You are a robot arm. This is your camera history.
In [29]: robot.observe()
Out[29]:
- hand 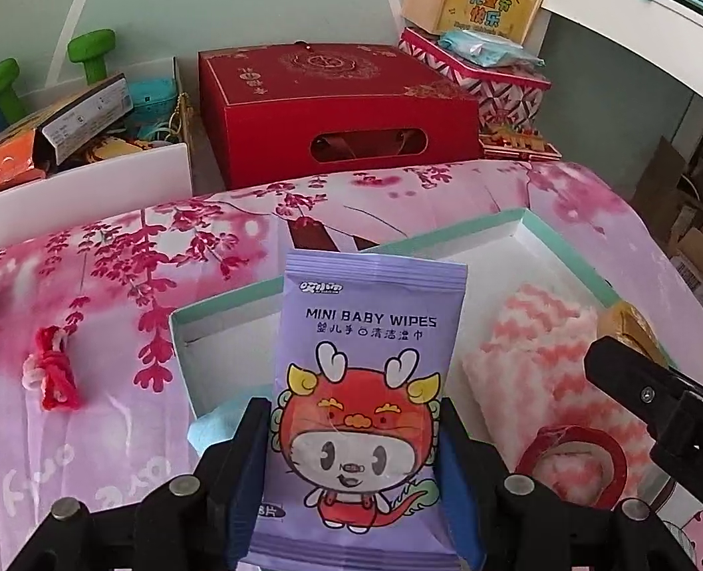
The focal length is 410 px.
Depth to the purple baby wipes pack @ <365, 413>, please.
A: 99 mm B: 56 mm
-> A
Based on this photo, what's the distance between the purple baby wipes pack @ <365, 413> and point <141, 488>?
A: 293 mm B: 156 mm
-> B
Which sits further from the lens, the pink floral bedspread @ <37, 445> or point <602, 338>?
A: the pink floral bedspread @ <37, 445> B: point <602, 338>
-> A
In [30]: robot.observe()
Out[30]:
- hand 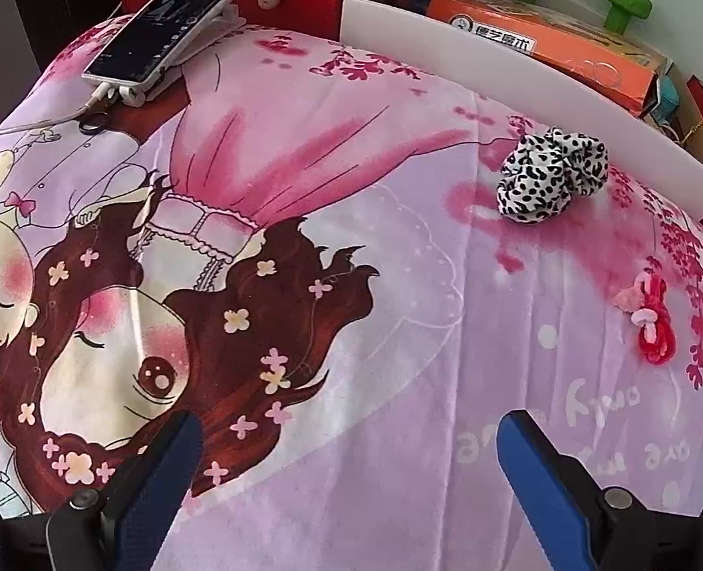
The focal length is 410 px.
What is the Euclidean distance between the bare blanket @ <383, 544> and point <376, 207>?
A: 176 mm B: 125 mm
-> A
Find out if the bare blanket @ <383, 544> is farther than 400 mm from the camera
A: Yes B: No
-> B
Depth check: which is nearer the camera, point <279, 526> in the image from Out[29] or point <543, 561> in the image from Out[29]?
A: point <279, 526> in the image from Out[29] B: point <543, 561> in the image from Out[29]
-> B
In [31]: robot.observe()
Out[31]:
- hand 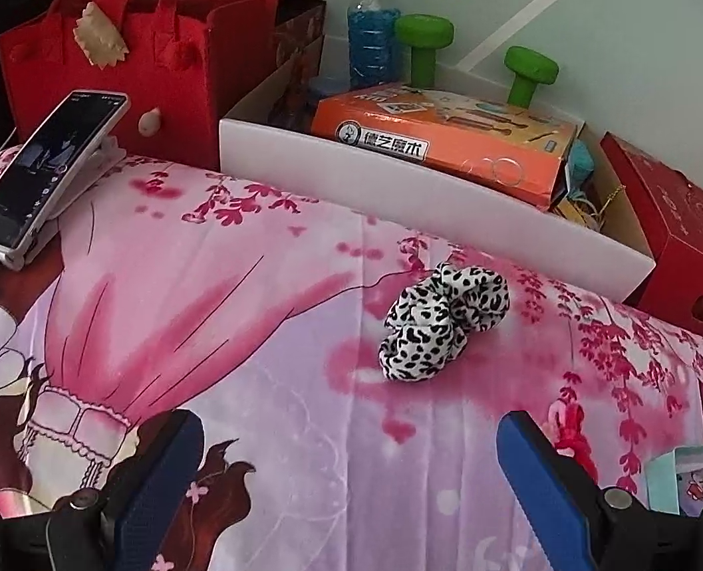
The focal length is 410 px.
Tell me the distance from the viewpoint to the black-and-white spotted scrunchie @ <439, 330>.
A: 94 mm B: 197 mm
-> B
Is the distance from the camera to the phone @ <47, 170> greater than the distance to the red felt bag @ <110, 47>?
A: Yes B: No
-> B
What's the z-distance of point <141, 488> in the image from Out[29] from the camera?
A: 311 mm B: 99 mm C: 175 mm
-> C
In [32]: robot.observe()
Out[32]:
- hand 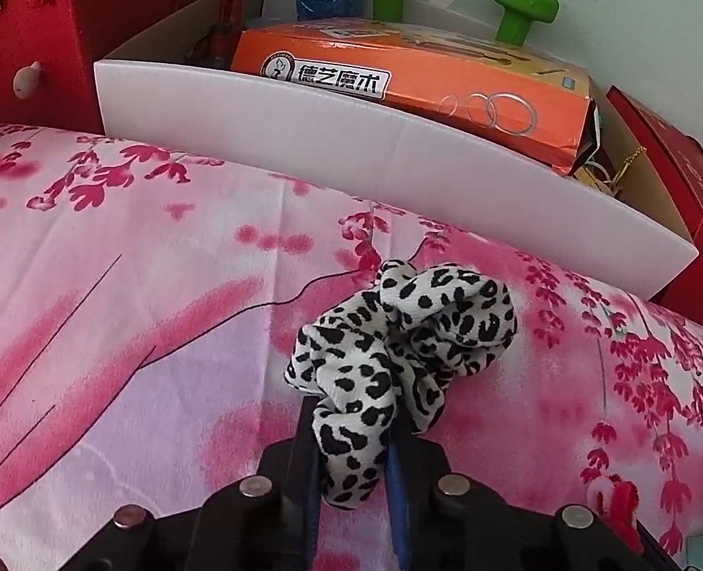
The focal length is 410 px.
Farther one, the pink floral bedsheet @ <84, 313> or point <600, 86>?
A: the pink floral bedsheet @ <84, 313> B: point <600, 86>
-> B
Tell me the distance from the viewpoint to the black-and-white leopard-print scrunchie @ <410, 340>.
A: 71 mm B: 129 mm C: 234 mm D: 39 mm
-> B
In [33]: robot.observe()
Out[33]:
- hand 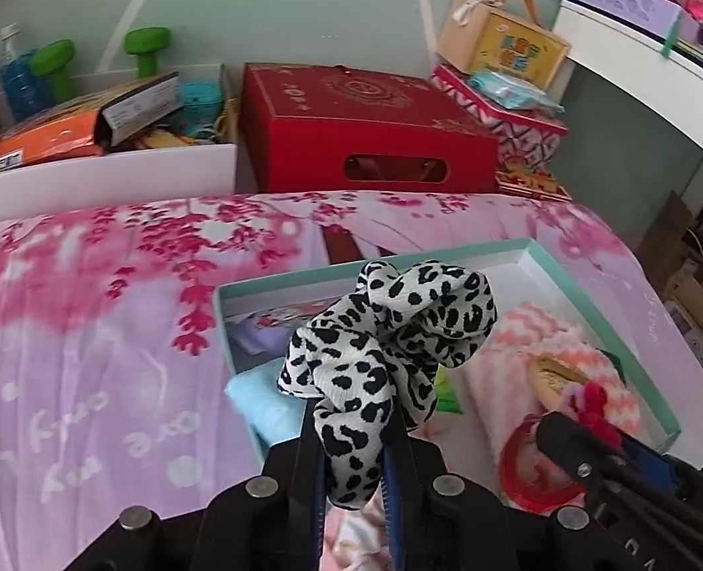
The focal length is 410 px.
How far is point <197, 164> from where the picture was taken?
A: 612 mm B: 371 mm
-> B
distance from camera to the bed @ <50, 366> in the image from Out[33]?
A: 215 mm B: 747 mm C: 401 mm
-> A
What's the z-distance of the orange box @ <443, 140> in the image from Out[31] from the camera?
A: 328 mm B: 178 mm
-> A
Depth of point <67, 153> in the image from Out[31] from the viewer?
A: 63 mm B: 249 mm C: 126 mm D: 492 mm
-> B
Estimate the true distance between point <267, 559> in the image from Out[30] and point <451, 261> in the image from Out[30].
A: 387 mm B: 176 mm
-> B
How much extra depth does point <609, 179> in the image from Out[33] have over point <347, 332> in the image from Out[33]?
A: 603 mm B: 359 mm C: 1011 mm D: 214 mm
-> C
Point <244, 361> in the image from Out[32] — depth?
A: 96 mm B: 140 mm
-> B
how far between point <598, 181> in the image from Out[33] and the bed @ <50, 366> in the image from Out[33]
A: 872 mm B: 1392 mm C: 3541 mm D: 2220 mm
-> B
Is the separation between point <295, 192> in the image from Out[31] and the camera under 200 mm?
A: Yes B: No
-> B
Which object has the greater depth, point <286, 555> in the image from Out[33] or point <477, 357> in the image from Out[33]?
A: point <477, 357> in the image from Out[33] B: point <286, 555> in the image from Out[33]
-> A
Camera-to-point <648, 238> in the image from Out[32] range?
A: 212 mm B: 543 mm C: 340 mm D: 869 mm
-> A
